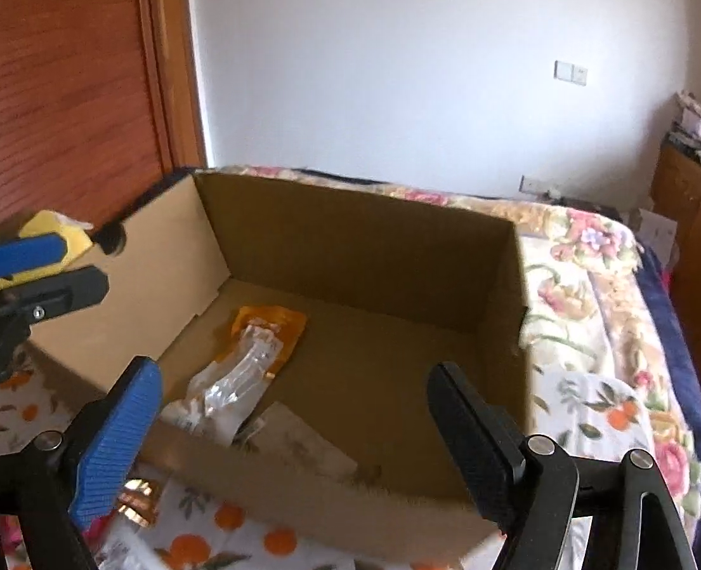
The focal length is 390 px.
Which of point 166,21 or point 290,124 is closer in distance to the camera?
point 166,21

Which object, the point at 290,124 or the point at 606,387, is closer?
the point at 606,387

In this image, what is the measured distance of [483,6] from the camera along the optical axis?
1.344 metres

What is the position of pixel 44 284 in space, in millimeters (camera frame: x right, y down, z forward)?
(-122, 2, 121)

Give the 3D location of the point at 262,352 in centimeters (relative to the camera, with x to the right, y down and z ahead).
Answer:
(-7.2, 5.7, 31.7)

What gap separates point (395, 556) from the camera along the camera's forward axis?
0.632 feet

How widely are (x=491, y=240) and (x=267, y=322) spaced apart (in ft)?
0.683

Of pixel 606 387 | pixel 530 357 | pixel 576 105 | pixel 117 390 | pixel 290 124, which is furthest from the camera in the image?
pixel 290 124

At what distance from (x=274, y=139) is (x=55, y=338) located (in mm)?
2001

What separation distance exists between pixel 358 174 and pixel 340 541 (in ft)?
6.471

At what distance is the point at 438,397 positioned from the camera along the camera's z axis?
108mm

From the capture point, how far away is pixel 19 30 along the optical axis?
0.454 metres

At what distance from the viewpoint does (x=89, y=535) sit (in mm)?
177

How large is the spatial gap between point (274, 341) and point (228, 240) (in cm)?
12.5

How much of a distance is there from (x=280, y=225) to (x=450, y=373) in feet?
0.916

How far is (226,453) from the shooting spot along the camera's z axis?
14.6cm

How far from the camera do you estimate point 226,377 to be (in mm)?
288

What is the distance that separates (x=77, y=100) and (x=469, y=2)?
5.261ft

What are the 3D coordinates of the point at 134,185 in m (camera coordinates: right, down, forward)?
(-0.612, -0.281, 0.967)

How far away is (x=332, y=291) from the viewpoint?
38.5 centimetres

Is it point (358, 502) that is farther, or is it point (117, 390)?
point (358, 502)

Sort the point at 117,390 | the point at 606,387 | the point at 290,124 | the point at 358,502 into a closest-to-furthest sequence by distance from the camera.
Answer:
the point at 117,390 < the point at 358,502 < the point at 606,387 < the point at 290,124

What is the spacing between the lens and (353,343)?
13.93 inches
